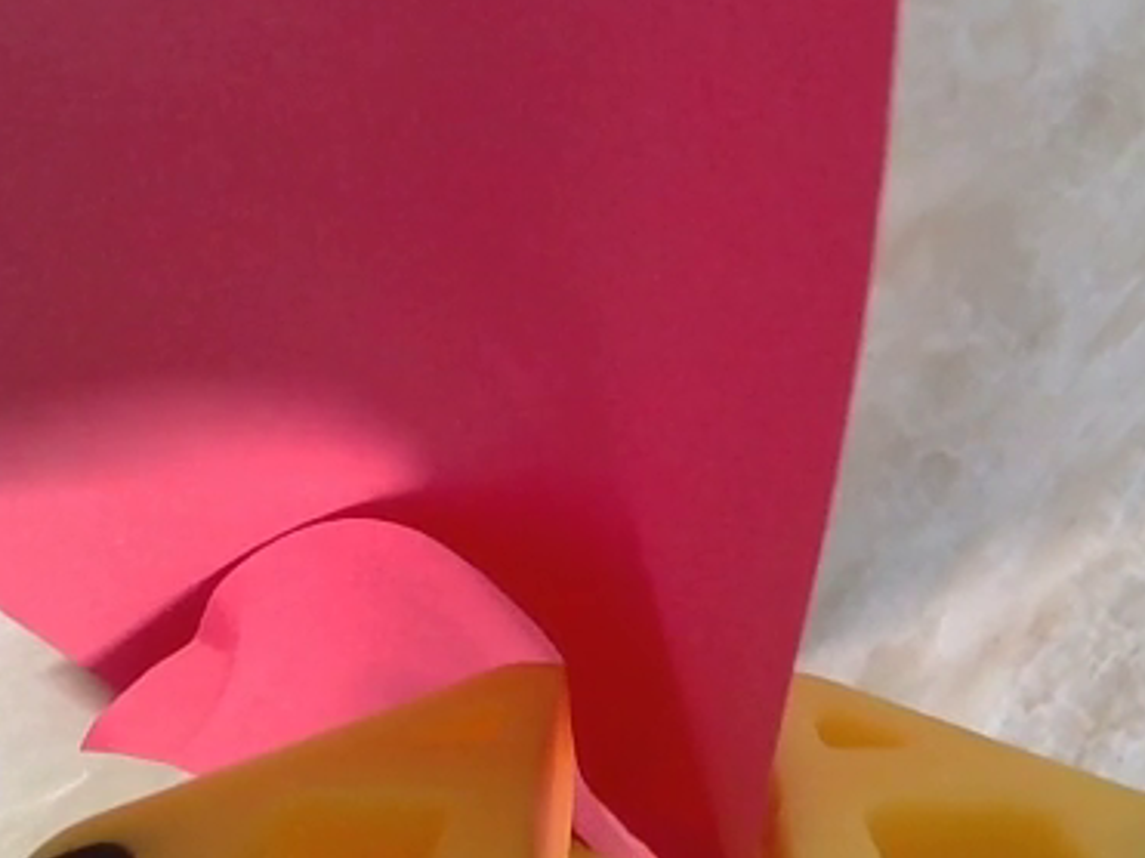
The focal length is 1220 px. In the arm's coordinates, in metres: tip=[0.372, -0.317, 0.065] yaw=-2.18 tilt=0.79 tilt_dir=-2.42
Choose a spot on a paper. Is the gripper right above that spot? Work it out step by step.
Paper: at (288, 1)
Where the gripper would land: (381, 472)
Offset right in the picture ≈ 0.002 m
Offset up in the picture ≈ 0.046 m
Picture right, in the arm's axes = (cos(yaw), sin(yaw)) = (cos(-2.18), sin(-2.18)) = (-0.572, -0.820)
Picture up, in the arm's axes = (-sin(yaw), cos(yaw)) = (0.820, -0.572)
Move = offset right · picture right + offset up · picture up = 0.002 · (-0.572, -0.820) + 0.046 · (0.820, -0.572) = (0.037, -0.028) m
Goal = tip + move = (0.372, -0.317) + (0.037, -0.028) = (0.409, -0.345) m
Distance to move = √(0.037² + (-0.028)²) = 0.046 m
Lined up (within 0.02 m)? 0.046 ≥ 0.02, so no
